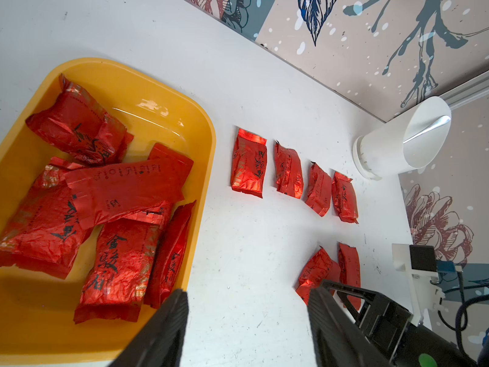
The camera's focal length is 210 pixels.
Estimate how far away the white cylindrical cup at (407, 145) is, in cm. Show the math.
True span ~ 11.9 cm
Edge pixels: (392, 119), (420, 167)
Span in the image = sqrt((420 - 392)**2 + (167 - 119)**2) = 56 px
Distance from the camera = focal length * true span / span in the image = 210 * 11.9 / 56 = 44.6 cm
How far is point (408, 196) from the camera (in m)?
0.669
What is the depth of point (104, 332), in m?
0.181
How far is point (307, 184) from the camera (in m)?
0.415
